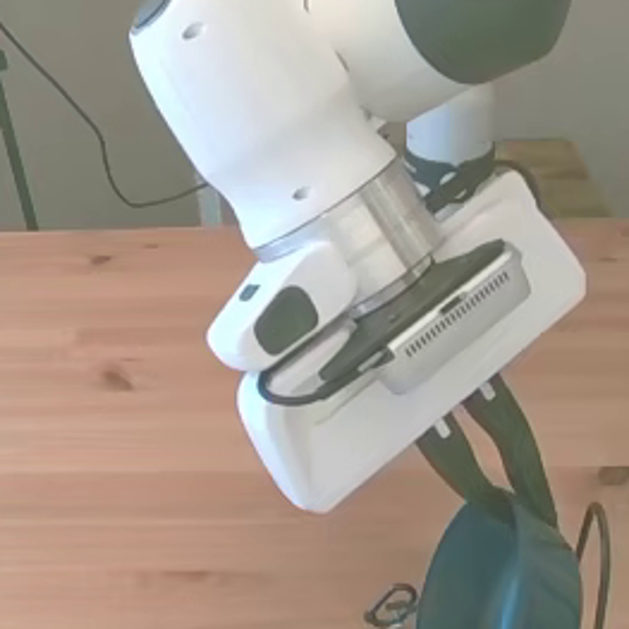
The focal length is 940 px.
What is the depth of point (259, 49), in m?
0.419
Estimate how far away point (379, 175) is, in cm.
44.2
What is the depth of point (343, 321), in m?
0.456
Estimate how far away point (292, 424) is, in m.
0.452
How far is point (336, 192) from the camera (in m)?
0.432
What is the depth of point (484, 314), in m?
0.486
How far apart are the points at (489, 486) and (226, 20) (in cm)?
27.2
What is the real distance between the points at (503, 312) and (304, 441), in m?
0.125
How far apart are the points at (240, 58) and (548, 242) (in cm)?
19.3
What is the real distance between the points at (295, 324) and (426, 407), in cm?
8.8
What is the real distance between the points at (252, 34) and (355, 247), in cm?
10.7
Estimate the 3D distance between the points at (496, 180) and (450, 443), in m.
0.142
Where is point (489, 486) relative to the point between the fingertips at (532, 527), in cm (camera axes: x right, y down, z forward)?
-2.8, -2.7, -2.2
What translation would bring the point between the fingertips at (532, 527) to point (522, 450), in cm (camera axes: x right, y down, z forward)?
-0.9, -4.5, -1.6
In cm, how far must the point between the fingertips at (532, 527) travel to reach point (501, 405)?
7.6
